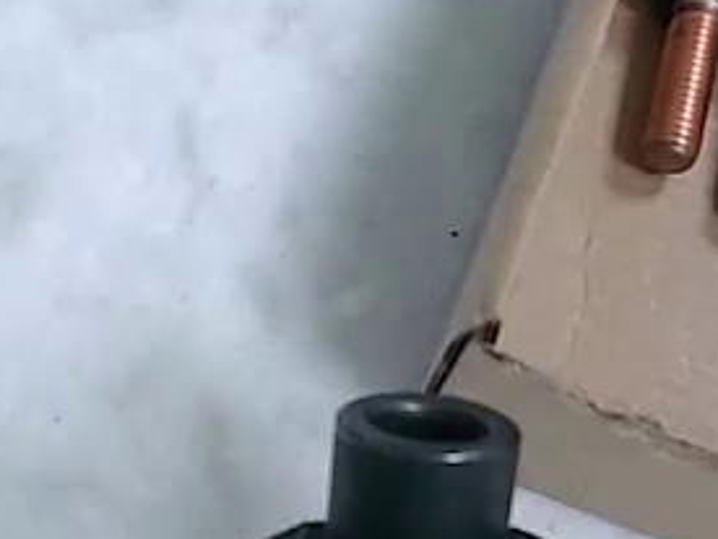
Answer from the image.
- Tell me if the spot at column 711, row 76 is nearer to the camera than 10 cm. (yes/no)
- no
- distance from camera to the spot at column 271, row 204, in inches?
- 7.6 in
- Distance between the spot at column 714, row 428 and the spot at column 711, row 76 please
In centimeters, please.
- 6.0 cm
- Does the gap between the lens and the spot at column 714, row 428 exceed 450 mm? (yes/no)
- no
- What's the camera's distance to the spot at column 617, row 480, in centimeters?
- 15.5 cm
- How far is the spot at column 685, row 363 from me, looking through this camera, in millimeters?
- 186 mm
